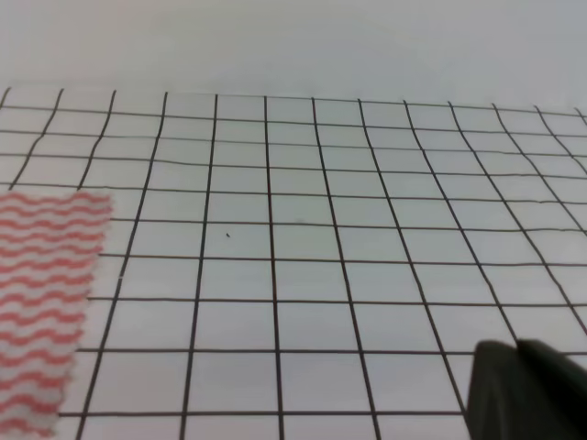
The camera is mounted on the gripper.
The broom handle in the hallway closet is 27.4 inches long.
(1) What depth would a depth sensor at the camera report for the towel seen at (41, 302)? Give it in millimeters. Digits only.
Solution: 341
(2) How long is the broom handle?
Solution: 27.4 inches
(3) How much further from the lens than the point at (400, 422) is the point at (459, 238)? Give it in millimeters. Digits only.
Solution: 143
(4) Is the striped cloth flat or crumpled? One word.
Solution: Flat
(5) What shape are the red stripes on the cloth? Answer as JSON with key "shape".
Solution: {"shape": "wavy"}
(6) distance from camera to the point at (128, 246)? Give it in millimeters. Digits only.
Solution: 391
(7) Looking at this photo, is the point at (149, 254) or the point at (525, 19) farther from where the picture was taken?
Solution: point at (525, 19)
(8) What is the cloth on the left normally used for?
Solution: Wiping or drying things
